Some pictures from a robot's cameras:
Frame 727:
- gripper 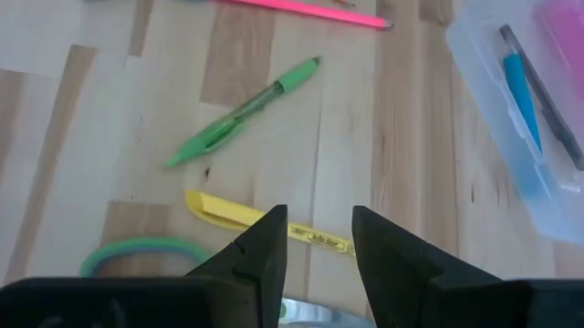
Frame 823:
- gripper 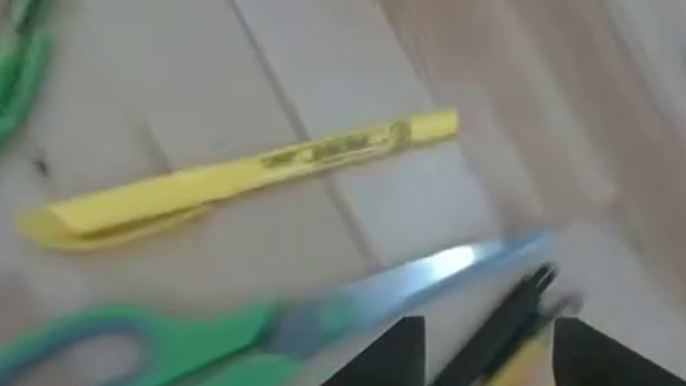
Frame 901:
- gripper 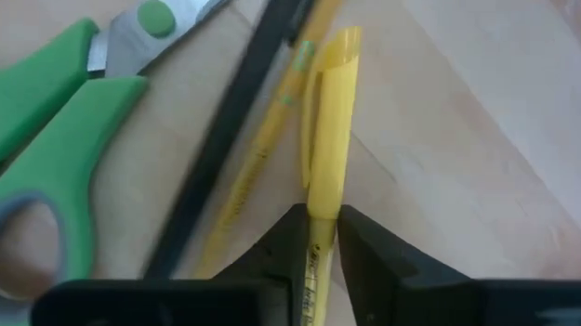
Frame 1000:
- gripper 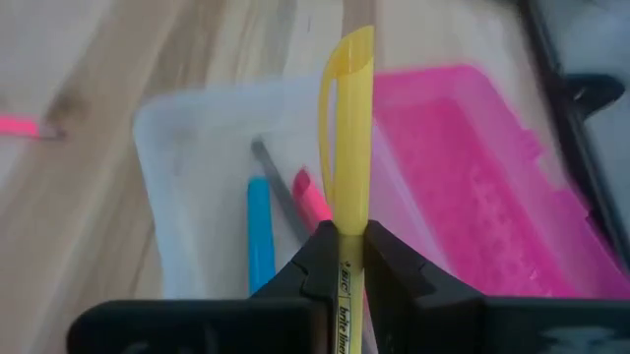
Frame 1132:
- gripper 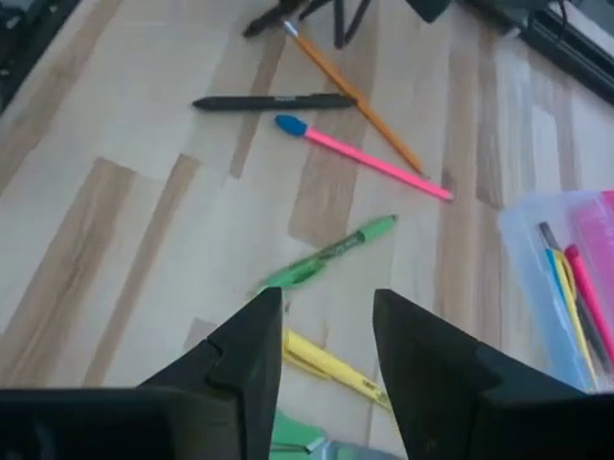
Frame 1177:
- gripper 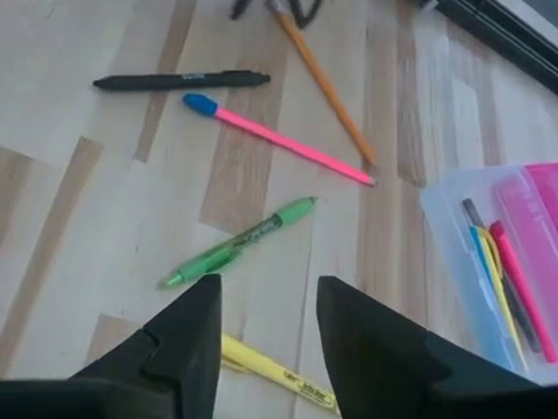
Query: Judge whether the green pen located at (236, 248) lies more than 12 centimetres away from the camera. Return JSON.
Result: {"result": true}
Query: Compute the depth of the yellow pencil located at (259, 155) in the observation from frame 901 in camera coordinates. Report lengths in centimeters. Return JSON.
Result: {"result_cm": 9.4}
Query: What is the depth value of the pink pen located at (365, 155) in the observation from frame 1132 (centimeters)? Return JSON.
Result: {"result_cm": 34.6}
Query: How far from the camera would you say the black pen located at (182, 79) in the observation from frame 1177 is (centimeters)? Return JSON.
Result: {"result_cm": 30.7}
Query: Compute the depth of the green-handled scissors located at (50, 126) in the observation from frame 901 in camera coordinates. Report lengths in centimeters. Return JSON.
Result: {"result_cm": 8.1}
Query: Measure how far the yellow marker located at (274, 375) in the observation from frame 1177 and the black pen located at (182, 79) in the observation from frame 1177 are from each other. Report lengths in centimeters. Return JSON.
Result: {"result_cm": 21.0}
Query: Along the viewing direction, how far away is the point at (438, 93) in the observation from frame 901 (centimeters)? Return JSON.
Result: {"result_cm": 10.6}
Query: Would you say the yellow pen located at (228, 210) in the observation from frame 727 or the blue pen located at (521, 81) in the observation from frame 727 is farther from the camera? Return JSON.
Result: {"result": "blue pen"}
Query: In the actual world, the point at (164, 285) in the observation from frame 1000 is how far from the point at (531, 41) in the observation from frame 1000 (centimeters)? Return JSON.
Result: {"result_cm": 44.0}
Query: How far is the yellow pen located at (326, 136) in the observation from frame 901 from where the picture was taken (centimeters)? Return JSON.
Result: {"result_cm": 9.1}
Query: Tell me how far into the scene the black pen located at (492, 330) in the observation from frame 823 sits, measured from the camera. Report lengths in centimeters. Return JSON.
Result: {"result_cm": 18.8}
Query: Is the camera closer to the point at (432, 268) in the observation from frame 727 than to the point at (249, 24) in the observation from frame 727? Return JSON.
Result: {"result": true}
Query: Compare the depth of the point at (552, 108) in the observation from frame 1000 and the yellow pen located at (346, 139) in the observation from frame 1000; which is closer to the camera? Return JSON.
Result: {"result": "yellow pen located at (346, 139) in the observation from frame 1000"}
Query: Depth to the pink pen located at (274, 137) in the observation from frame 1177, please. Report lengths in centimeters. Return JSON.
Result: {"result_cm": 34.2}
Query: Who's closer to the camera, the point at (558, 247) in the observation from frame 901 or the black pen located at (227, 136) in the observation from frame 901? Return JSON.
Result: {"result": "black pen located at (227, 136) in the observation from frame 901"}
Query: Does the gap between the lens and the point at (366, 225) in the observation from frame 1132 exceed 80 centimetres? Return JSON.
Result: {"result": false}
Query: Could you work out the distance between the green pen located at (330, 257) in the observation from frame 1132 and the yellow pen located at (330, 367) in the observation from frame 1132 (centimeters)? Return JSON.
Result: {"result_cm": 7.6}
